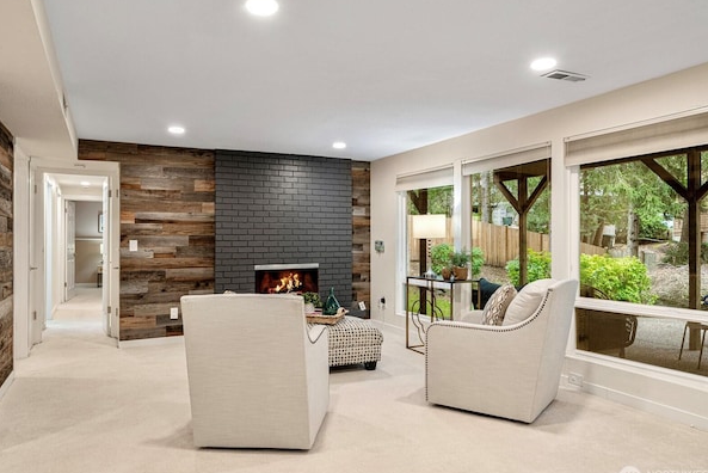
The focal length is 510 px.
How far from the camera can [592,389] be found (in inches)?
154

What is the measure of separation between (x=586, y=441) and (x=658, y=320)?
48.4 inches

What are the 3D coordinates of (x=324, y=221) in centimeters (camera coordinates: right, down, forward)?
(-40, -20, 671)

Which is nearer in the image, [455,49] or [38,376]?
[455,49]

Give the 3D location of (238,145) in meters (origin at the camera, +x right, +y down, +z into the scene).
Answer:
(-1.34, -1.06, 5.85)

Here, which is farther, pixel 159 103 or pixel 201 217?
pixel 201 217

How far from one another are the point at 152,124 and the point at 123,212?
52.6 inches

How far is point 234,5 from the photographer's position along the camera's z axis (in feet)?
7.93

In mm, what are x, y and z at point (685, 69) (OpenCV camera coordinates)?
(2179, -1094, 3361)

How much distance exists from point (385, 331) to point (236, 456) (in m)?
4.04

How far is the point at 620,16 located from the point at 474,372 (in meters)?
2.21

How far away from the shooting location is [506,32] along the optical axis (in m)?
2.74

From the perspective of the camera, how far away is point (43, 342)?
5.88m

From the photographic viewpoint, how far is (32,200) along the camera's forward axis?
562 cm

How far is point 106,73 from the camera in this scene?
3.36 m

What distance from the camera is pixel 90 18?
8.31ft

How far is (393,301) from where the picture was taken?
662 centimetres

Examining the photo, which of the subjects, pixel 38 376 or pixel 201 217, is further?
pixel 201 217

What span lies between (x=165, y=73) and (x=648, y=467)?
369 centimetres

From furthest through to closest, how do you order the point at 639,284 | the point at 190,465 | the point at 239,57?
the point at 639,284
the point at 239,57
the point at 190,465

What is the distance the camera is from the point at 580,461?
270cm

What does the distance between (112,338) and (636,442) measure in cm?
556

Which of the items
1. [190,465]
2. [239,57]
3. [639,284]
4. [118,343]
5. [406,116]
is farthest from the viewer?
[118,343]
